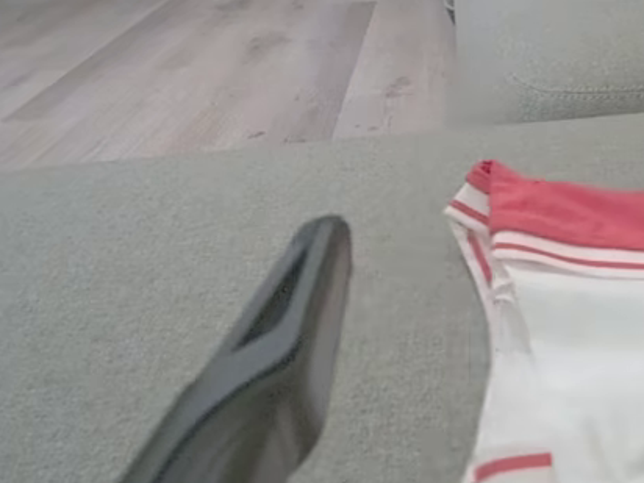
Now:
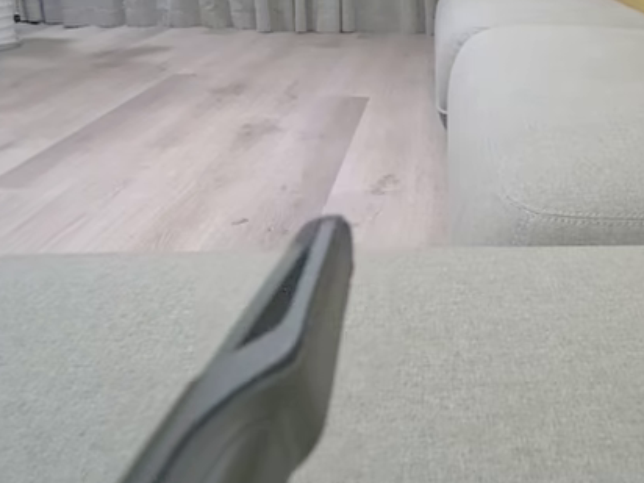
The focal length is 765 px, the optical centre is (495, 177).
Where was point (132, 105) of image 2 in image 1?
[138, 29]
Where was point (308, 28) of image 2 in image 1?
out of view
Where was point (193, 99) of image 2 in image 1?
[199, 18]
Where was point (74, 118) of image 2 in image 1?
[82, 47]
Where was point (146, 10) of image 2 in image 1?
out of view
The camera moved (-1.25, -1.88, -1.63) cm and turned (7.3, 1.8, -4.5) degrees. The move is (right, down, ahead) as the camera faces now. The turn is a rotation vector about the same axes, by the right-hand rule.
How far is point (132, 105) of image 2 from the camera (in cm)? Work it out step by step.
In image 1: (138, 29)
Lens distortion: small
Without the rotation = (138, 29) rotated by (-7.3, -1.8, 4.5) degrees = (124, 98)
Disparity in x = 124 - 132 = -8 px, too small to triangulate
Depth by eye ≈ 226.0 cm
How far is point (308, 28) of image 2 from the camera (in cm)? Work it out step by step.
In image 1: out of view, so can't triangulate
Depth by eye ≈ 372.2 cm
